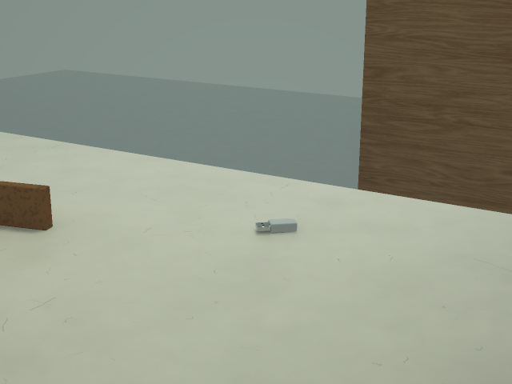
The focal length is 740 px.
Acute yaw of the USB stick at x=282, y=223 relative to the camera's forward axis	80°
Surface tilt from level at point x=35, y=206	90°
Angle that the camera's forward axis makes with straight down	73°
